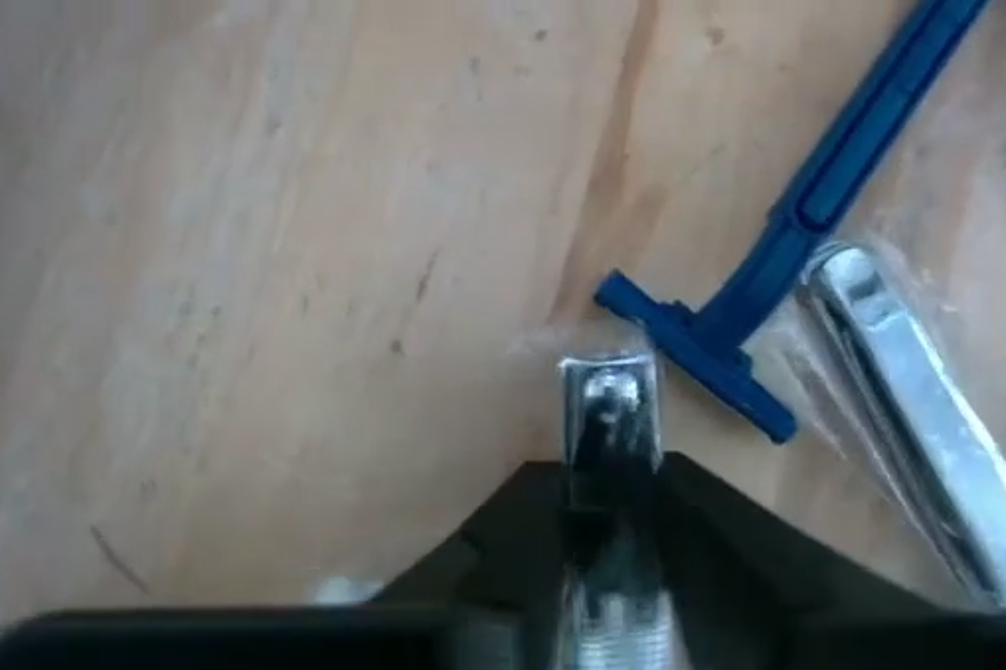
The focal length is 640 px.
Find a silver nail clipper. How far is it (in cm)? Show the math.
Pixel: (957, 485)
Endpoints: (892, 471), (977, 417)
Apparent span = sqrt((977 - 892)^2 + (471 - 417)^2) = 101 px
Actual span: about 1.5 cm
Depth = focal length * actual span / apparent span = 640 * 1.5 / 101 = 9.5 cm
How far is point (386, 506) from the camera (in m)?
0.103
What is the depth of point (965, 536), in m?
0.104
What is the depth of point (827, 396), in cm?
10.4
